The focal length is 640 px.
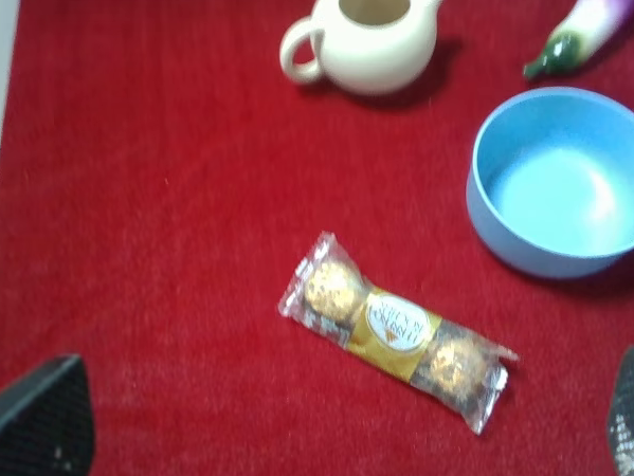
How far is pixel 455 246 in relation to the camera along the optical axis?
0.41 metres

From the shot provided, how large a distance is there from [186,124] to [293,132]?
0.252ft

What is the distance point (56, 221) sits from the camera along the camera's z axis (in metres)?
0.43

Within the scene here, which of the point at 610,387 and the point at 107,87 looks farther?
the point at 107,87

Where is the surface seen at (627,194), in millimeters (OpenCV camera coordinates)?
(195, -28, 407)

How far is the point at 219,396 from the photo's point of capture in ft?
1.24

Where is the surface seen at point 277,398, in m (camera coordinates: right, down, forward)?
(-0.023, 0.093, 0.375)

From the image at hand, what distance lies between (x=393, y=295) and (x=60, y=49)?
1.060 ft

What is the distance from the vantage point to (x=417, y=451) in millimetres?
361

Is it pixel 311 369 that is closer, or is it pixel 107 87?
pixel 311 369

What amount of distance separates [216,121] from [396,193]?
139 millimetres

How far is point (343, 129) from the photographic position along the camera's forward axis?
0.46 metres

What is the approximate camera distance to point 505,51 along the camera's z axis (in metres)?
0.48

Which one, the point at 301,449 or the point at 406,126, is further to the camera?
the point at 406,126

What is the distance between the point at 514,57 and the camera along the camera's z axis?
18.83 inches

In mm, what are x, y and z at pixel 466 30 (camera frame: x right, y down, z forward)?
(114, -159, 491)

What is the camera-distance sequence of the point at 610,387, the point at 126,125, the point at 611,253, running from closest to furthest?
the point at 611,253 < the point at 610,387 < the point at 126,125

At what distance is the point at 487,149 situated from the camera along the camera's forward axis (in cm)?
40.6

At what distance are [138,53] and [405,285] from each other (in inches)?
10.60

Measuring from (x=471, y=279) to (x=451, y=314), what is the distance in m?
0.03

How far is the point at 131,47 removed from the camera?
19.42 inches

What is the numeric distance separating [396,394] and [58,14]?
0.39 meters

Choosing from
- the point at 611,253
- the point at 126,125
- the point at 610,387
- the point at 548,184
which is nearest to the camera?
the point at 611,253
